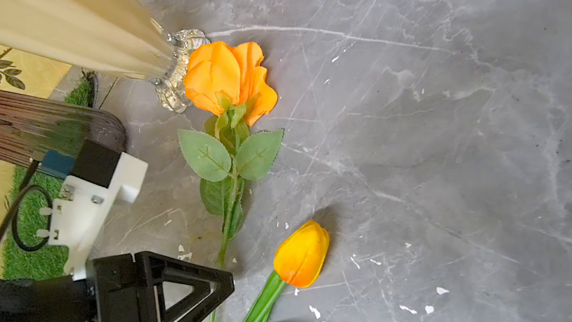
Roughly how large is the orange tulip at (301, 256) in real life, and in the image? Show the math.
Actual size: about 4.4 cm
Edges: (283, 280), (324, 229)
Size in the image = sqrt((324 - 283)^2 + (280 - 229)^2) = 65 px
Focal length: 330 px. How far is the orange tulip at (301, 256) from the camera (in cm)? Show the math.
Distance from the camera = focal length * actual size / size in the image = 330 * 4.4 / 65 = 22.3 cm
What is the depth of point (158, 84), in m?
0.373
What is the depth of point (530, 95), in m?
0.188
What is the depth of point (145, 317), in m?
0.213
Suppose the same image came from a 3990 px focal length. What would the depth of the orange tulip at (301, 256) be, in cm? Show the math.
Distance from the camera = focal length * actual size / size in the image = 3990 * 4.4 / 65 = 270.1 cm
